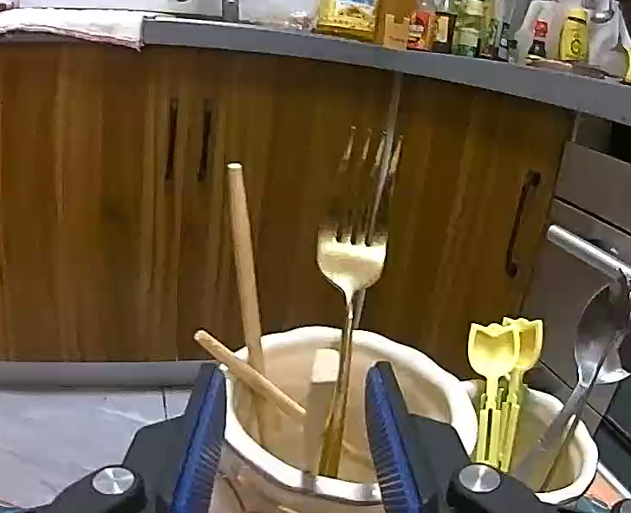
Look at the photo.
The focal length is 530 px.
the depth at the gold metal fork at 351,280? (Unit: centimetres) 19.8 centimeters.
the depth at the spot at 21,99? (Unit: centimetres) 79.9 centimeters.
the depth at the spot at 125,425? (Unit: centimetres) 101.9 centimeters.
the depth at the spot at 302,397? (Unit: centimetres) 18.8 centimeters.
the depth at the spot at 114,151? (Unit: centimetres) 89.6 centimeters.
